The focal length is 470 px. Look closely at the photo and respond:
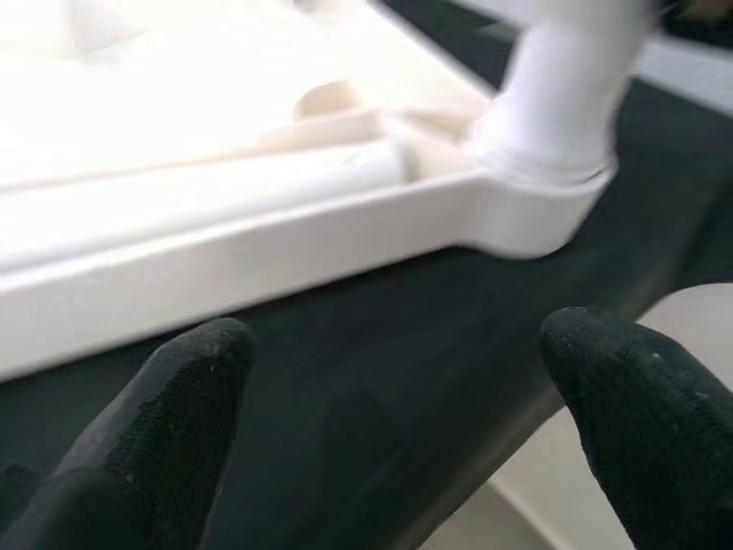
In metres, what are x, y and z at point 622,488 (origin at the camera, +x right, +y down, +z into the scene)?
(0.042, 0.034, 0.077)

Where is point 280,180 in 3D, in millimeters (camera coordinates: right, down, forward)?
(-36, -42, 198)

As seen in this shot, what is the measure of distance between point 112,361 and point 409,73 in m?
0.201

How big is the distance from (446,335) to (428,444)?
0.046m

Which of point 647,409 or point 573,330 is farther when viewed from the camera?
point 573,330

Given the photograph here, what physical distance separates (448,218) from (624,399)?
0.455 ft

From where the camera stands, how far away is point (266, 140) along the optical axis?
211 millimetres

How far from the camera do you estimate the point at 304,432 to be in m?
0.161

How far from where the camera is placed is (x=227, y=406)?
84 mm

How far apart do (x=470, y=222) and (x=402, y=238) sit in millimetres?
35

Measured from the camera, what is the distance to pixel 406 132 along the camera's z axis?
21.9cm

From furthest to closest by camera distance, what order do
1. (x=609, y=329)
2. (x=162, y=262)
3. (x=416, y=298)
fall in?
(x=416, y=298) → (x=162, y=262) → (x=609, y=329)

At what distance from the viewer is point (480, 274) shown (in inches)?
8.61

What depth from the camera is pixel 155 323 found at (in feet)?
0.555

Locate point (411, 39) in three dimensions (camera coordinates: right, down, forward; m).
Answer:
(0.027, -0.138, 0.269)

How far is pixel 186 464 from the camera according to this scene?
0.226ft

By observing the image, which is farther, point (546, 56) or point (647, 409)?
point (546, 56)

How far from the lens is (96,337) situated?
0.530ft

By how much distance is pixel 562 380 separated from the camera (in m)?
0.093

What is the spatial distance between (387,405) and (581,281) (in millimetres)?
118

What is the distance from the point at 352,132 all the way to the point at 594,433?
176 millimetres

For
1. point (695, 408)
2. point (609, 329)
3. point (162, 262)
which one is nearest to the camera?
point (695, 408)

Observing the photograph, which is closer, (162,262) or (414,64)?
(162,262)
